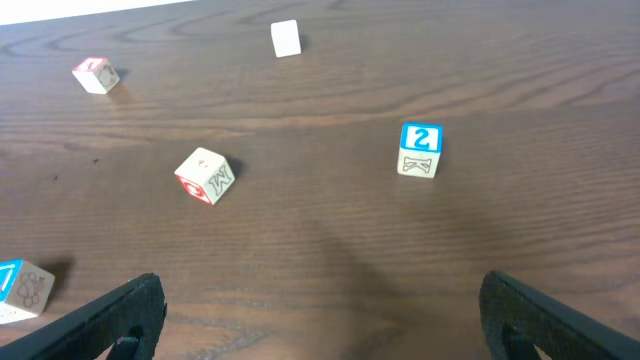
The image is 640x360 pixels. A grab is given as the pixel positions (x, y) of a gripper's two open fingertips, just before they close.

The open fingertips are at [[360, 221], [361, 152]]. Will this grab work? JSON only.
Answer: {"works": false, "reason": "misses"}

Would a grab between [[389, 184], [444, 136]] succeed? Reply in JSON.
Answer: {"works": true}

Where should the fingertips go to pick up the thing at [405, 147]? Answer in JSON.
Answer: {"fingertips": [[385, 153], [451, 162]]}

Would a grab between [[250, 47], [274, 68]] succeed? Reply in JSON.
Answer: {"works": false, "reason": "misses"}

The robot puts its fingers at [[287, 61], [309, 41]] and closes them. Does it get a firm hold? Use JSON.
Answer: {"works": false, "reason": "slips"}

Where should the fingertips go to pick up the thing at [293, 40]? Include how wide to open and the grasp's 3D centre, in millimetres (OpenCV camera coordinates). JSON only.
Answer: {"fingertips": [[259, 46], [316, 40]], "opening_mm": 73, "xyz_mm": [-36, -168, 403]}

